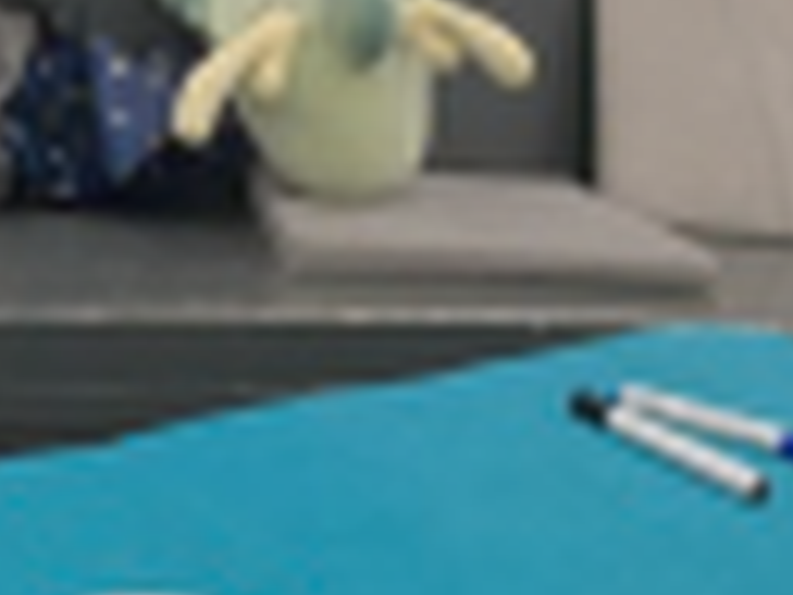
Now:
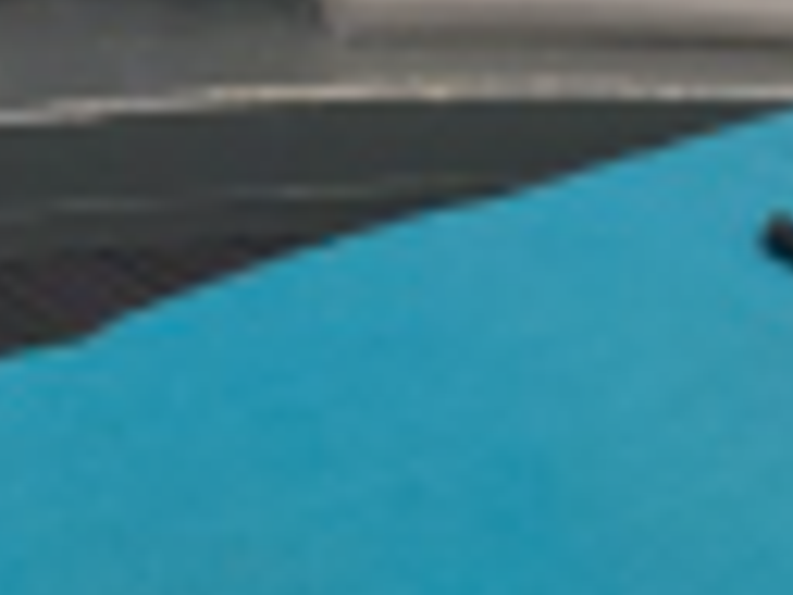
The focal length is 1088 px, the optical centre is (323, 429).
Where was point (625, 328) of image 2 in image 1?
[460, 454]
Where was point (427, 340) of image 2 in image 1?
[326, 455]
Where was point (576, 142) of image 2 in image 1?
[462, 357]
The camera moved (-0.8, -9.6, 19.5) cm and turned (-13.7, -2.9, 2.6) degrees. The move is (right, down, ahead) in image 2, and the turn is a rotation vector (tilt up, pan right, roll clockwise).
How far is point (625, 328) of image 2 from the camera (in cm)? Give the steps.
Match in image 1: (460, 454)
Lens distortion: too large to triangulate
Estimated depth ≈ 39.2 cm
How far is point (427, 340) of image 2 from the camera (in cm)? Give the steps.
Match in image 1: (326, 455)
Lens distortion: small
Corrected for the turn = (326, 455) rotated by (13.7, 2.9, -2.6) degrees = (377, 190)
Shift in y = 190 − 340 = -150 px
Pixels from centre = 190 − 429 = -239 px
Depth = (focal length × move down − pixels from centre × move ahead) / shift = (1088 × (-9.6) − (-239) × 19.5) / (-150) = (-10444.8 − (-4660.5)) / (-150) = -5784.3 / (-150) = 38.6 cm
